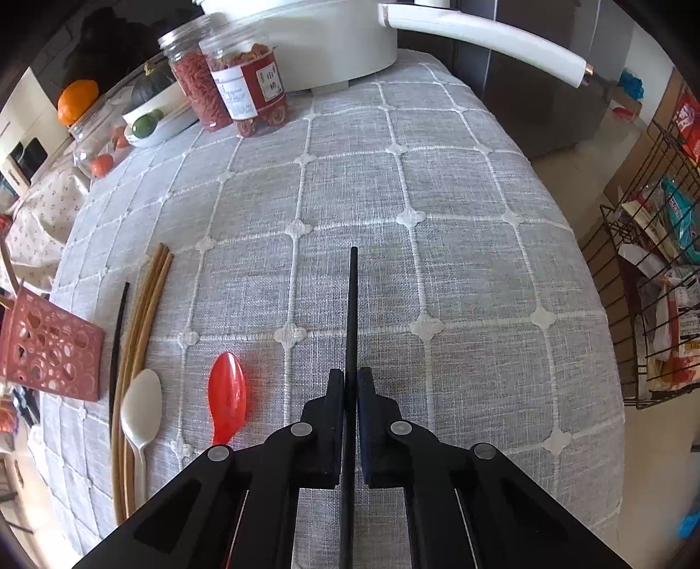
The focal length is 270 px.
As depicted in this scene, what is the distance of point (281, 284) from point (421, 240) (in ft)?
0.28

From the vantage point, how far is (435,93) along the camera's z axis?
0.21 meters

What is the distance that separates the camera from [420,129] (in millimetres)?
186

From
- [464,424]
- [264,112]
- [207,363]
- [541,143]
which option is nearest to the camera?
[464,424]

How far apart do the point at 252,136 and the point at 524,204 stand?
244 mm

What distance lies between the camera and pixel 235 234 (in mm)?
170

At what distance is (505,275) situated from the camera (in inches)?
5.39

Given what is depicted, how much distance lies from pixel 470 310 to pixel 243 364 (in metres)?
0.13

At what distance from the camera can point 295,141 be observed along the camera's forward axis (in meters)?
0.20

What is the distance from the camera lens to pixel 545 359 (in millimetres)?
117

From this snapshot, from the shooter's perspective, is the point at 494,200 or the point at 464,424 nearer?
the point at 464,424

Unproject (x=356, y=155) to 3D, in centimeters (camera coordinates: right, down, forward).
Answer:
(0.3, -11.6, 18.2)

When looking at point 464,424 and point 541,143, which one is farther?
point 541,143

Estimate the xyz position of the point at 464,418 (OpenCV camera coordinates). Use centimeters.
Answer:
(5.5, 5.4, 11.5)

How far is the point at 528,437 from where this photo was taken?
105 mm

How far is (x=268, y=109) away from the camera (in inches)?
7.36

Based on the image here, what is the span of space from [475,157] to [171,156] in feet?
1.05

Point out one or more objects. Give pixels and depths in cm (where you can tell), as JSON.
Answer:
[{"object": "black chopstick", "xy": [351, 307], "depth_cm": 13.9}, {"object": "basket", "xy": [48, 346]}, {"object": "red spoon", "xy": [226, 394], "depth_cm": 12.6}]
